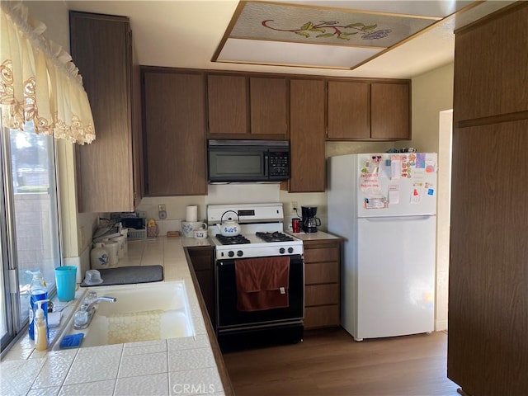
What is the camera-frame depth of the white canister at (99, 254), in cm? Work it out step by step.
Edges: (99, 242), (99, 269)
Real size across the view ≈ 16.4 cm
Size in pixels = 269 - 242 = 27 px
Focal length ≈ 370 px
Distance = focal length × real size / size in pixels = 370 × 16.4 / 27 = 224.7 cm
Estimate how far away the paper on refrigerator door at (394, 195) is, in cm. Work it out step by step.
Edges: (393, 184), (394, 204)
Real size across the view ≈ 16.3 cm
Size in pixels = √((394 - 393)² + (204 - 184)²) = 20 px
Distance = focal length × real size / size in pixels = 370 × 16.3 / 20 = 301.6 cm
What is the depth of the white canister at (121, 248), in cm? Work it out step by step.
Edges: (117, 235), (125, 256)
Real size across the view ≈ 15.0 cm
Size in pixels = √((125 - 117)² + (256 - 235)²) = 22 px
Distance = focal length × real size / size in pixels = 370 × 15.0 / 22 = 252.3 cm
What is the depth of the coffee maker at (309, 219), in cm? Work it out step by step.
Edges: (311, 206), (311, 232)
Real size across the view ≈ 25.5 cm
Size in pixels = 232 - 206 = 26 px
Distance = focal length × real size / size in pixels = 370 × 25.5 / 26 = 362.9 cm
